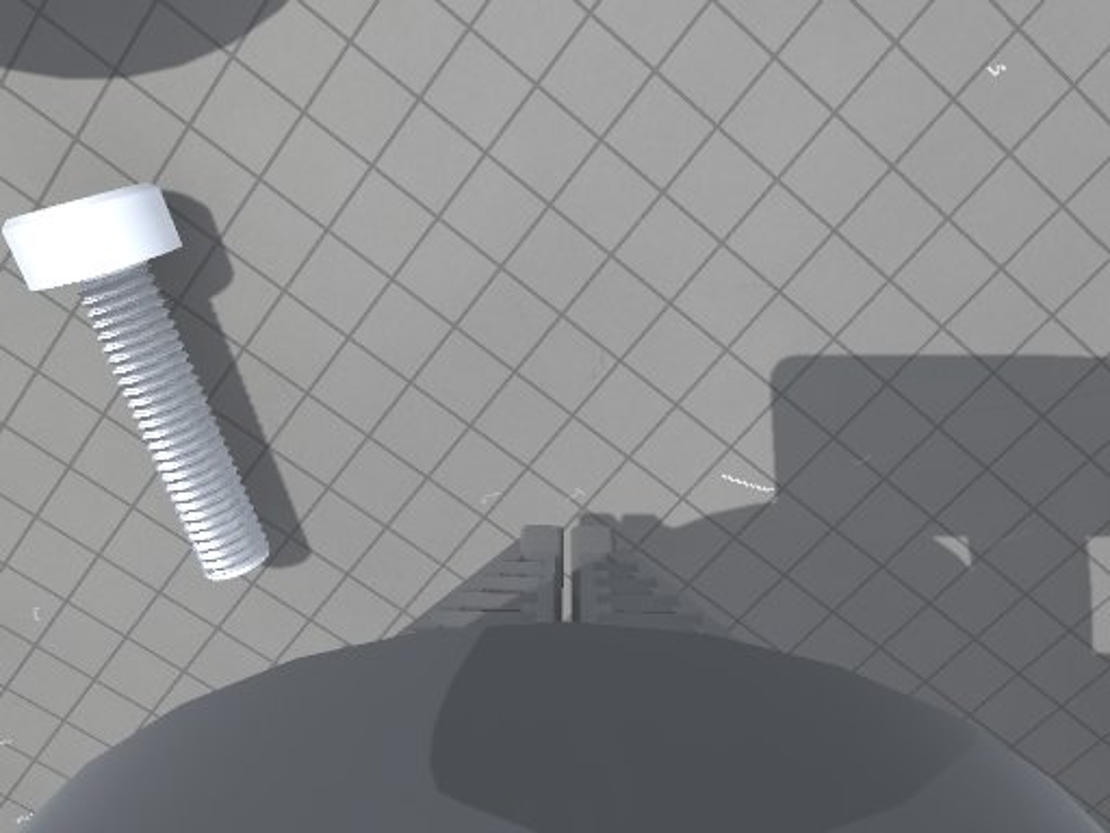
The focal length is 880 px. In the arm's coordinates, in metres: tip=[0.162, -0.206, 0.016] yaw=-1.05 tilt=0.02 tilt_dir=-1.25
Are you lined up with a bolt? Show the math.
Bolt: pixel (146, 356)
Spot straight below the gripper: (565, 481)
Offset right in the picture: about -0.056 m
Offset up in the picture: about 0.024 m
Picture right, in the arm's axes = (cos(yaw), sin(yaw)) = (cos(-1.05), sin(-1.05)) = (0.498, -0.867)
Picture up, in the arm's axes = (-sin(yaw), cos(yaw)) = (0.867, 0.498)
Move = offset right * picture right + offset up * picture up = -0.056 * (0.498, -0.867) + 0.024 * (0.867, 0.498) = (-0.007, 0.061) m
New position = tip + move = (0.162, -0.206) + (-0.007, 0.061) = (0.155, -0.145) m
Distance to move = sqrt((-0.007)^2 + 0.061^2) = 0.061 m
Lined up (within 0.02 m)? 0.061 >= 0.02, so no
